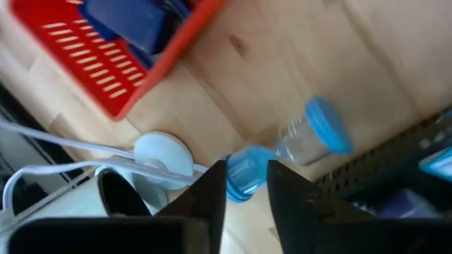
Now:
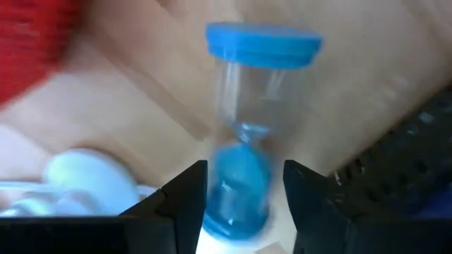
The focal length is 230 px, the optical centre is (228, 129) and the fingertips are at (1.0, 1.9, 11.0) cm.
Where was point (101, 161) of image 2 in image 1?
[172, 141]
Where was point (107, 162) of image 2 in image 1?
[176, 143]
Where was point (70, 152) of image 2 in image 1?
[154, 134]
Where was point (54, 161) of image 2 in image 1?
[141, 138]
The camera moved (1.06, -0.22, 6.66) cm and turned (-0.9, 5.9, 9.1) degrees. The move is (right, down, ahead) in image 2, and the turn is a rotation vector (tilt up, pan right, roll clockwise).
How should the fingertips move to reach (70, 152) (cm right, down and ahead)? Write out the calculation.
Match in image 1: (154, 134)
Lens distortion: small
With the camera's turn undone = (154, 134) rotated by (0.9, -5.9, -9.1) degrees = (129, 145)
Disparity in x = 129 - 70 = 59 px
Pixels from centre = 129 - 228 = -99 px
Depth = (focal length * move right - pixels from centre * move ahead) / disparity = (230 * 1.06 - (-99) * 6.66) / 59 = (243.8 - (-659.34)) / 59 = 903.14 / 59 = 15.3 cm
Right of the camera ~ -10.7 cm
Down from the camera ~ 1.6 cm
From the fingertips = (right, down, depth) - fingertips = (-10.7, 1.6, 15.3) - (1.0, 1.9, 11.0) = (-11.7, -0.3, 4.3) cm
Would the fingertips close on that exact spot? no
